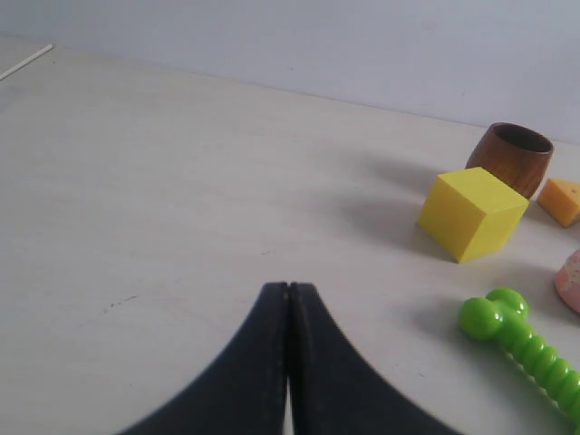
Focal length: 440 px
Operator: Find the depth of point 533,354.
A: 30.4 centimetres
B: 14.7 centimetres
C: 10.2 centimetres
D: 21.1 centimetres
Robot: A
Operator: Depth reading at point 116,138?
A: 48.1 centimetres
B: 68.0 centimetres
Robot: A
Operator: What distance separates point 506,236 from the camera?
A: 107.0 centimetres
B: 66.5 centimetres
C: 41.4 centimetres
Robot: C
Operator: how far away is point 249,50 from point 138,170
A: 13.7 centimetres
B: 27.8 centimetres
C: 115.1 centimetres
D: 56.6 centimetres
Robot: B
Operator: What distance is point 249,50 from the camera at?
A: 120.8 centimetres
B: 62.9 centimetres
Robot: B
